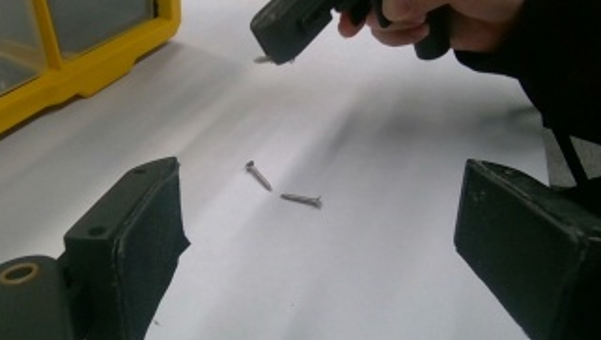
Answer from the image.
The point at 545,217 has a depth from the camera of 8cm.
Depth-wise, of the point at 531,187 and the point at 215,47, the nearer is the point at 531,187.
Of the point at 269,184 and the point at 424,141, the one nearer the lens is the point at 269,184.
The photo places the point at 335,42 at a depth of 43cm.
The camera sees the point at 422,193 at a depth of 27cm.
